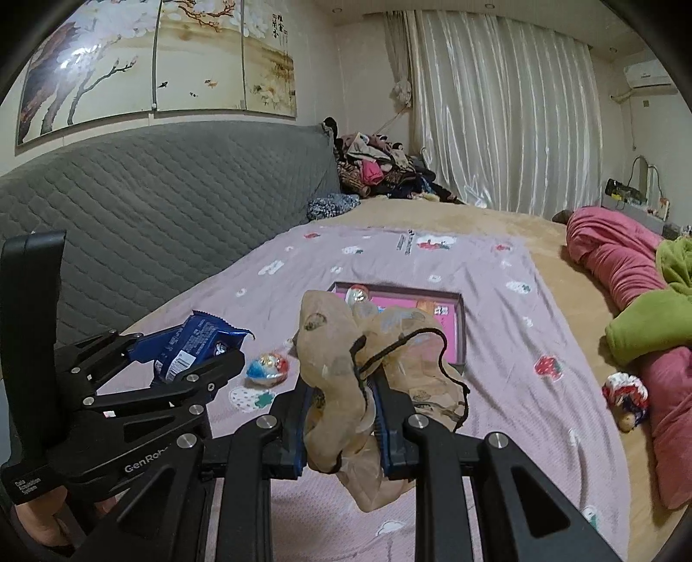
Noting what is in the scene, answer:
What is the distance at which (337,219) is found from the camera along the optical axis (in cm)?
134.7

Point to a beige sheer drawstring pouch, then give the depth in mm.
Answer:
[333,346], 99 mm

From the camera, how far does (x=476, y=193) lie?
86.52 inches

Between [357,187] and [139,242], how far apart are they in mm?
1546

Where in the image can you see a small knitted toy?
[624,396]

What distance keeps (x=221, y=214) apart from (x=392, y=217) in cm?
82.6

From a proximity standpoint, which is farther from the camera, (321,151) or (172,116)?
(321,151)

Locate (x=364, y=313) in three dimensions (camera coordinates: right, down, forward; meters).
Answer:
(0.009, 0.005, 0.111)

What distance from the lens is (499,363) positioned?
1.316ft

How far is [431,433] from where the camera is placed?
6.8 centimetres

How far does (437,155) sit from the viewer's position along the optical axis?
221.4cm

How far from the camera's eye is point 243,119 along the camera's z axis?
1.165 meters

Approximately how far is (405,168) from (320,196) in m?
0.894

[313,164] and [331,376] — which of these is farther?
[313,164]

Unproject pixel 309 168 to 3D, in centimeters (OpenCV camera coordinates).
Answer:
(-20.7, -80.8, 145.5)

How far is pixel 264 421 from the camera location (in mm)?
76

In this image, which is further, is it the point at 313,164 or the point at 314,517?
the point at 313,164

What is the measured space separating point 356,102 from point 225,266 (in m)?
2.504

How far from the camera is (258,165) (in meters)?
1.068
